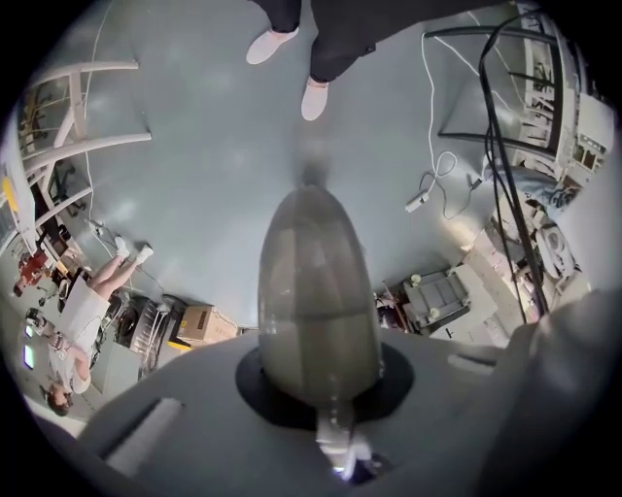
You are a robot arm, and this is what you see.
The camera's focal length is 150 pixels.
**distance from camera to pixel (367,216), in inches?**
around 40.3 inches

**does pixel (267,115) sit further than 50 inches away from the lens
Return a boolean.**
false

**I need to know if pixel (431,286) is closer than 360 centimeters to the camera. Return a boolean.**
true

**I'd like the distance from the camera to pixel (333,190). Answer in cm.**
around 86.2 centimeters

